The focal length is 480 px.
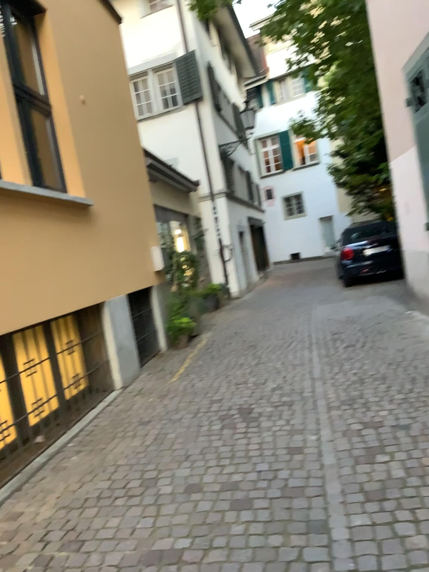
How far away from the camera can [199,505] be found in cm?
262

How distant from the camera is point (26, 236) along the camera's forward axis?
3.91m

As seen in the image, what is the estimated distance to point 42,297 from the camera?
3982 millimetres

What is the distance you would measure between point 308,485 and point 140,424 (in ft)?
5.87

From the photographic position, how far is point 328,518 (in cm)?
233

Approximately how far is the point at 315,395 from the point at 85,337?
2270mm

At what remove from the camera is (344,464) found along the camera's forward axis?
2.82 meters

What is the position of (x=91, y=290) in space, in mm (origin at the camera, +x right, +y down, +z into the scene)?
(-1264, 111, 4965)

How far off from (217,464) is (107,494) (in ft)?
2.28

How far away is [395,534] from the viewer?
2.13 m

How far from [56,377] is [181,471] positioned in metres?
1.66

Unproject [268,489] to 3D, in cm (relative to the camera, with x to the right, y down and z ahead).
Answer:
(31, 117, 268)

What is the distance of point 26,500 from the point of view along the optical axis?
2963 mm

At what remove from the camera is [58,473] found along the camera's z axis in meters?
3.29

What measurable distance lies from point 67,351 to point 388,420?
9.11 feet

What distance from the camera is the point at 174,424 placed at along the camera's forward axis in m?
3.93

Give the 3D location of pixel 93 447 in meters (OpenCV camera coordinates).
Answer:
(-0.92, 1.28, 3.68)
